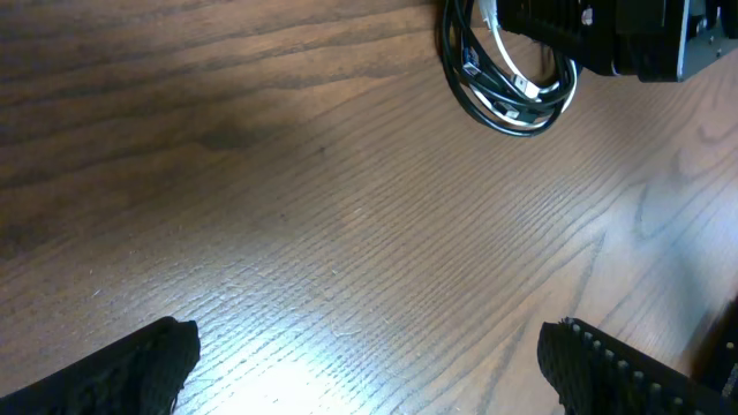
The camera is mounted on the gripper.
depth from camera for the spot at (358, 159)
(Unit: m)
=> 0.196 metres.
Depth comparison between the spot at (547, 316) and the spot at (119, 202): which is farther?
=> The spot at (547, 316).
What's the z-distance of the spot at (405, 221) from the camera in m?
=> 0.208 metres.
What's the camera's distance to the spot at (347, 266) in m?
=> 0.190 metres.
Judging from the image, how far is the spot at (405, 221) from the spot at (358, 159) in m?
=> 0.044 metres.
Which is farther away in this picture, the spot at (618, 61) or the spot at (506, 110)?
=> The spot at (506, 110).
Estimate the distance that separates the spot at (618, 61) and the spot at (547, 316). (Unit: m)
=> 0.178 metres.
